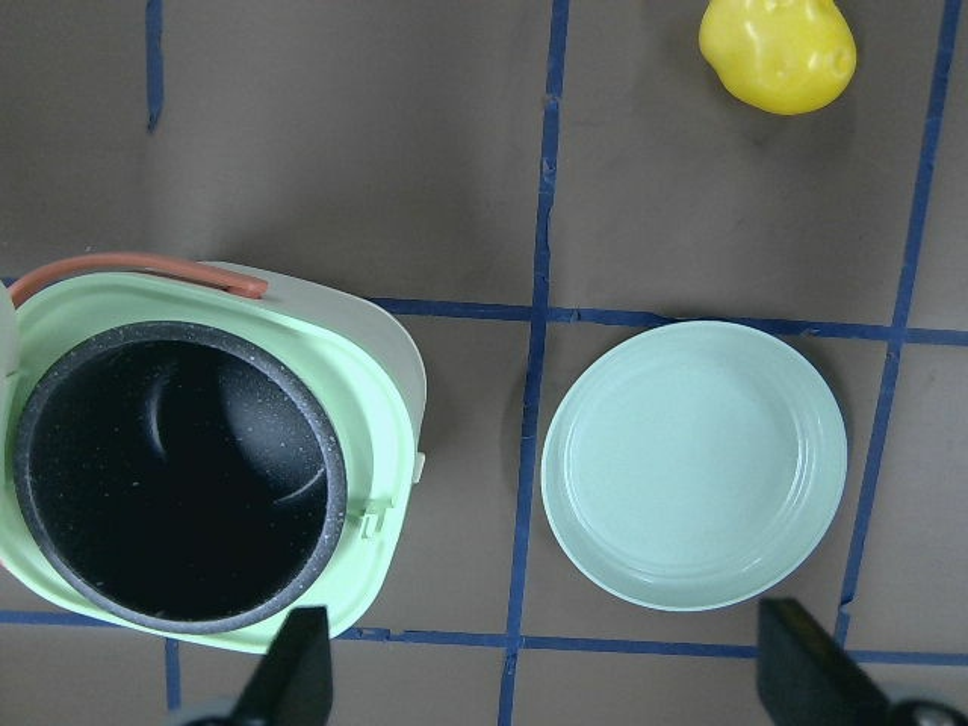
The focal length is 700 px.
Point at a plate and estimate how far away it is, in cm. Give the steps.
Pixel: (693, 462)
Endpoints: (542, 465), (846, 465)
Size in pixels = 846 - 542 = 304 px
Real size: about 20.2 cm
Depth = focal length * real size / size in pixels = 700 * 20.2 / 304 = 46.5 cm
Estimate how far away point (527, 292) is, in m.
0.45
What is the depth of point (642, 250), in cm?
44.9
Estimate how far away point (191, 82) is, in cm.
42.6
